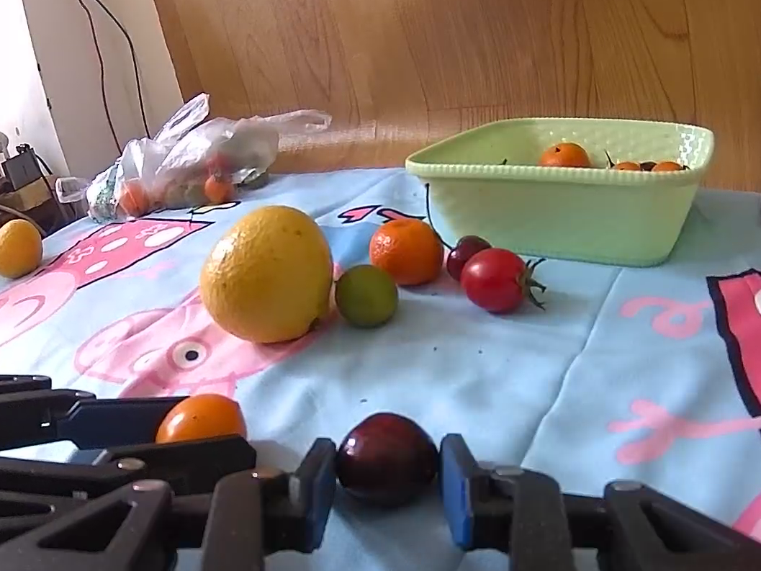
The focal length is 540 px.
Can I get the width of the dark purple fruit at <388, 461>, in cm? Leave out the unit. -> 2.6
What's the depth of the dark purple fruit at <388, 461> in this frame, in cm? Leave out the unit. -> 13.6
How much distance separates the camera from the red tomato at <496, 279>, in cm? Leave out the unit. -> 23.0
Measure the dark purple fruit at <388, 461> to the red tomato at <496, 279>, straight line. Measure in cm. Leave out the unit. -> 11.8
